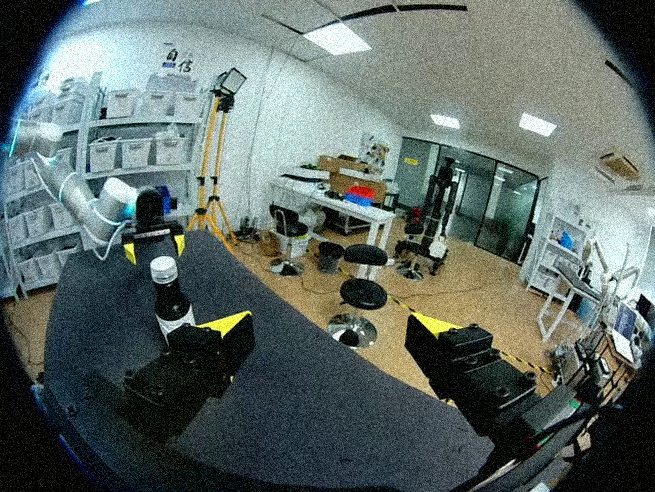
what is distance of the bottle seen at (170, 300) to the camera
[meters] 0.25 meters
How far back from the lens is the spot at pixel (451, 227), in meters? 4.96 meters
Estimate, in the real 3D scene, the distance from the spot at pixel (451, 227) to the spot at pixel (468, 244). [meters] 0.63 meters
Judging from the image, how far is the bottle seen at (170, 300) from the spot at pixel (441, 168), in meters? 3.14 meters
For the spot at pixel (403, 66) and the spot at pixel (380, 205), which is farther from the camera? The spot at pixel (380, 205)
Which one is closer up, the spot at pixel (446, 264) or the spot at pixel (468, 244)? The spot at pixel (446, 264)
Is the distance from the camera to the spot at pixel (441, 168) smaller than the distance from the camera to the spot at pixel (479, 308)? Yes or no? No
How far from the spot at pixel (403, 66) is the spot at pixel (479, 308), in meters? 3.22 meters
